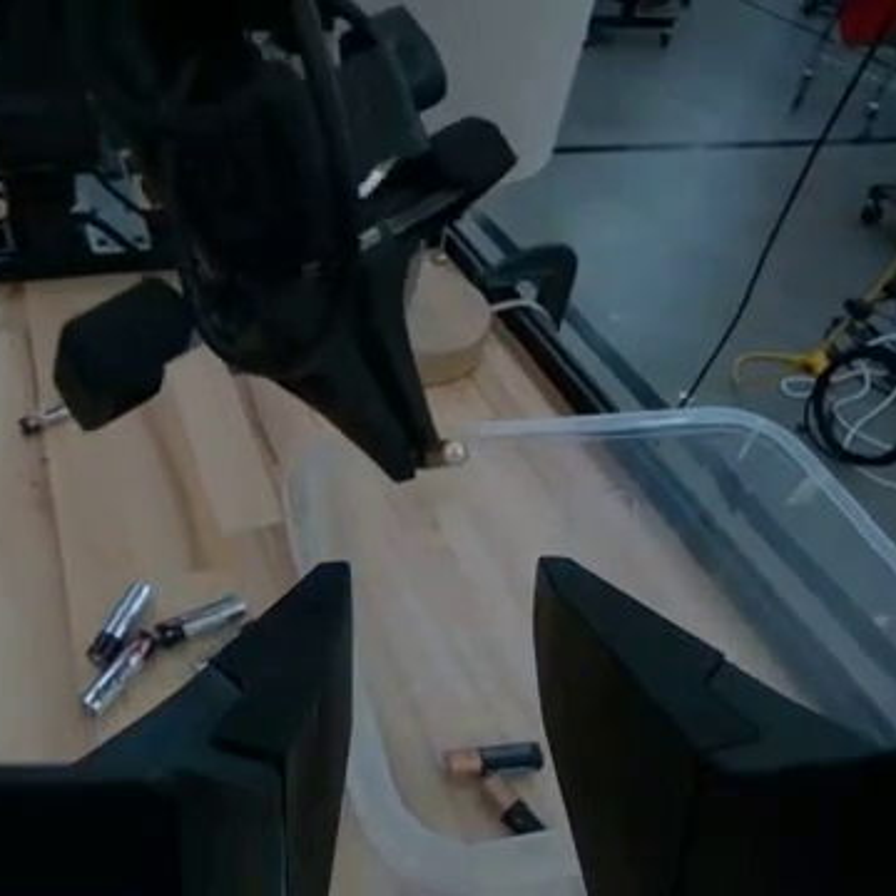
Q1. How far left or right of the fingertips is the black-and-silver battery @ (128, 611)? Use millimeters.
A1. From here, 131 mm to the left.

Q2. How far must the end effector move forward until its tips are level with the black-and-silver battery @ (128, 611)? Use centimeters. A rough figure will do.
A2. Roughly 28 cm ahead of the tips.

